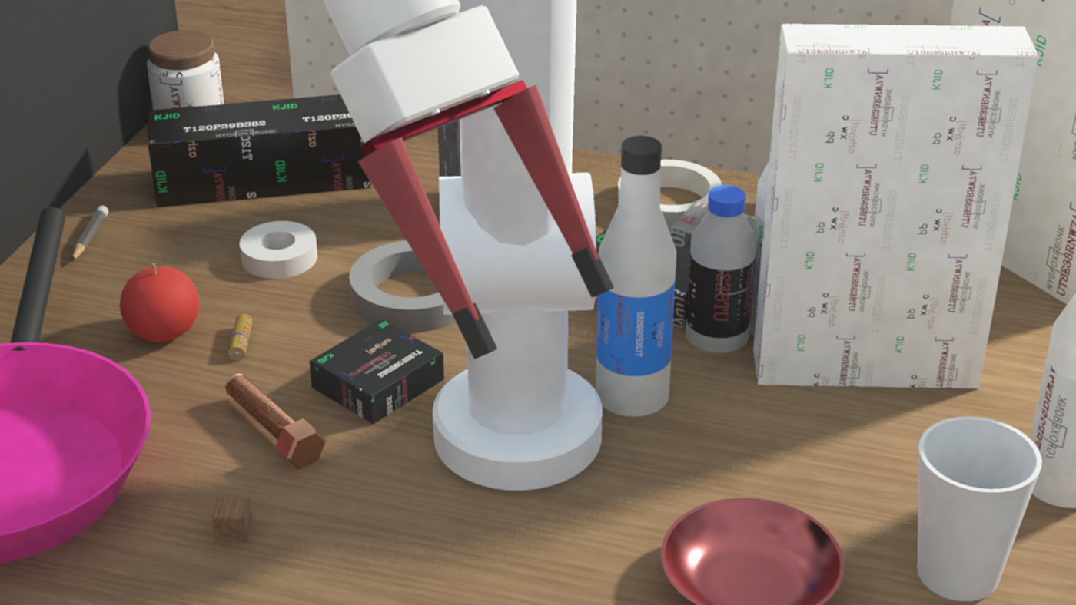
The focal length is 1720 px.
<question>Camera distance of the bowl at (752, 555) in m?</question>
<answer>1.2 m</answer>
<question>What is the depth value of the battery at (240, 337) in m?</question>
<answer>1.4 m</answer>
<question>Give the depth of the spot at pixel (718, 282) relative to the camera. [m]</question>
<answer>1.4 m</answer>
<question>Which is farther out, the spot at pixel (652, 399) or the cup at (968, 516)?</question>
<answer>the spot at pixel (652, 399)</answer>
<question>what depth is the box at (888, 202) at
[m]</question>
<answer>1.3 m</answer>
<question>I'm trying to tell which is farther from the camera, the spot at pixel (959, 360) or the spot at pixel (67, 220).</question>
<answer>the spot at pixel (67, 220)</answer>
